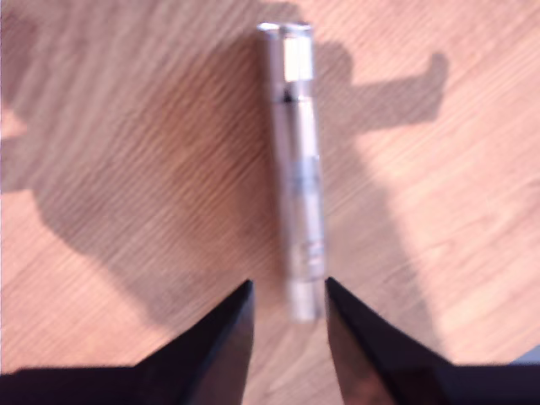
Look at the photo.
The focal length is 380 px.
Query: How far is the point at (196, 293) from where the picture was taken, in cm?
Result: Around 16.5cm
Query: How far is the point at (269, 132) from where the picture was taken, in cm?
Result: Around 13.0cm
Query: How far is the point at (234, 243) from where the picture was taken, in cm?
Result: Around 15.5cm
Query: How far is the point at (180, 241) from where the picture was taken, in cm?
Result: Around 15.0cm
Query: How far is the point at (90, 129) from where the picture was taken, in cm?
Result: Around 12.3cm
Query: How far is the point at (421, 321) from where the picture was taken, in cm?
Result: Around 19.9cm
